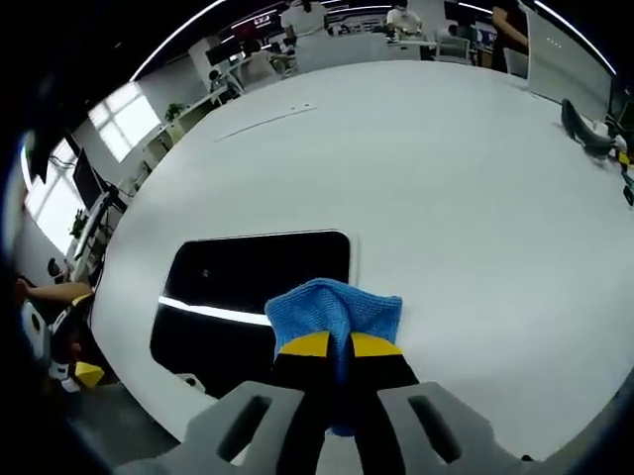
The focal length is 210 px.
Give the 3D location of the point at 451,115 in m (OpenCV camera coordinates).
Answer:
(0.214, -0.217, 0.266)

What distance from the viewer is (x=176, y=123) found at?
2.406 metres

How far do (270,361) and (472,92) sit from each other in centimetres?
64.1

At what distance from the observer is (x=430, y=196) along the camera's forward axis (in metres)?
0.181

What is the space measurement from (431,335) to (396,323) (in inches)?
1.24

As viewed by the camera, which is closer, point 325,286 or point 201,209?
point 325,286

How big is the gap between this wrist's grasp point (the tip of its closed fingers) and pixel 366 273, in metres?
0.045

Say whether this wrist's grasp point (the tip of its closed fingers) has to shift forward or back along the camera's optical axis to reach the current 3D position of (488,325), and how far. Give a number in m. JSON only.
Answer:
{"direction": "back", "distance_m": 0.020}

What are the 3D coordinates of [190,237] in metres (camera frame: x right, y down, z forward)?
(-0.186, -0.004, 0.240)

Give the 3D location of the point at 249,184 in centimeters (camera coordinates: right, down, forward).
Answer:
(-10.9, -7.8, 26.8)

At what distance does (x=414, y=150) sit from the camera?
22.5 centimetres

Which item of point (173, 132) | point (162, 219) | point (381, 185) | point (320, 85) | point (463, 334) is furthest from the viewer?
point (173, 132)

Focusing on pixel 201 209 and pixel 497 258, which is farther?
pixel 201 209

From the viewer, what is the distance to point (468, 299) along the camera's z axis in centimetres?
12.3

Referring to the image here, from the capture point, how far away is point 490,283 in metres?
0.123

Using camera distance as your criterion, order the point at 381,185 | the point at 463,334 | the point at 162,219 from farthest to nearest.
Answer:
the point at 162,219 → the point at 381,185 → the point at 463,334

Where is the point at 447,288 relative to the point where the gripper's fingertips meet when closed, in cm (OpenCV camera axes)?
(7.6, -2.0, 0.5)

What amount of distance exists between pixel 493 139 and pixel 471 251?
223 mm

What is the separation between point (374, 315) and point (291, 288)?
2.83 inches

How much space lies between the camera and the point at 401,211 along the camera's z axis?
18.0cm

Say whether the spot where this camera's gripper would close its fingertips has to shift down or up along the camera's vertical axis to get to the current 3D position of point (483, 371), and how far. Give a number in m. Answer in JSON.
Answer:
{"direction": "down", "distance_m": 0.035}

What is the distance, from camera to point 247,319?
0.152m

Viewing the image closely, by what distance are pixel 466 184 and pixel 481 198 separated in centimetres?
2.4

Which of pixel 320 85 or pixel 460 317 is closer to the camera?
pixel 460 317

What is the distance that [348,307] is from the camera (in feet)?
0.363

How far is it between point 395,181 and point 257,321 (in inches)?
7.30

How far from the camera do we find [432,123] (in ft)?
0.846
